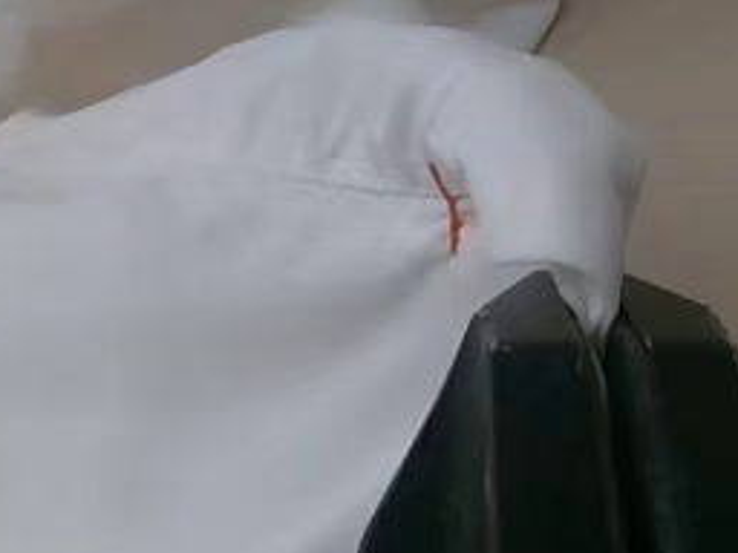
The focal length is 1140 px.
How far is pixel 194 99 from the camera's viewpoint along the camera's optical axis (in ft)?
0.47

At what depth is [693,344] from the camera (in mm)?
75

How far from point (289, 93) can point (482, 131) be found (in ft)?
0.10

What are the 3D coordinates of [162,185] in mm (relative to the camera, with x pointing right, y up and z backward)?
(-24, 11, -137)

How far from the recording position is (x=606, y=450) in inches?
2.66

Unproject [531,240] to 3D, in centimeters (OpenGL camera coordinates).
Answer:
(1.3, 0.3, -8.8)

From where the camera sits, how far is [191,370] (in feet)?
0.40

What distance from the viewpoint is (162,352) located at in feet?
0.41

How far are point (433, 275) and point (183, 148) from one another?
0.04 meters

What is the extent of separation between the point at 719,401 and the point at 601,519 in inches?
0.50

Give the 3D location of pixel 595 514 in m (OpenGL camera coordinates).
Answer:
(0.013, -0.013, -0.064)

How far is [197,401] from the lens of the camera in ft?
0.40

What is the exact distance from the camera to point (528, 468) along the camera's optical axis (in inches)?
2.60

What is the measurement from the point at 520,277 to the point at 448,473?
2.2 cm

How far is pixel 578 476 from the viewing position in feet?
0.21

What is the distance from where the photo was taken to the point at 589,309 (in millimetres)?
82
